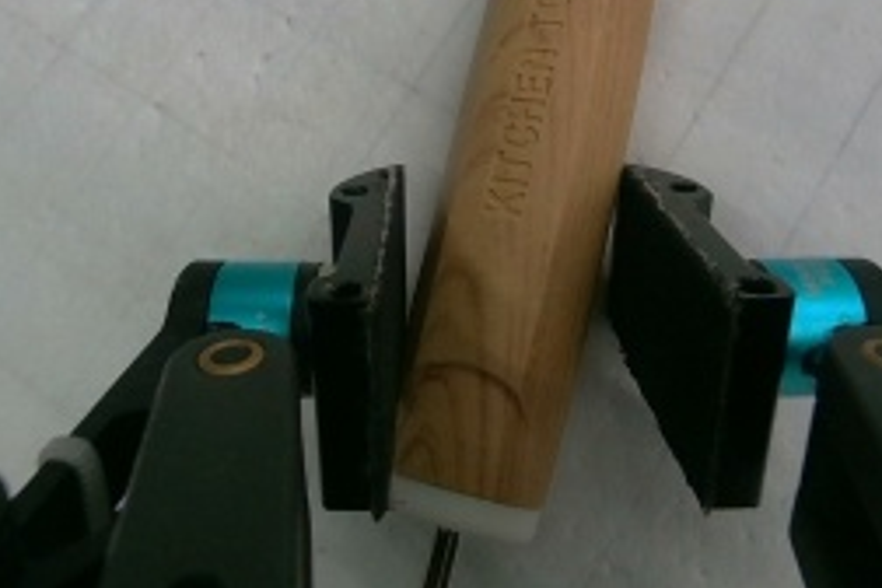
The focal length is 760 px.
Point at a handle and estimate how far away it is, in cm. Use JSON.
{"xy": [502, 299], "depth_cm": 9.5}
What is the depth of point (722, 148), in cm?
10.8
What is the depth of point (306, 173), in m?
0.118
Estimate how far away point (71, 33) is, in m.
0.132
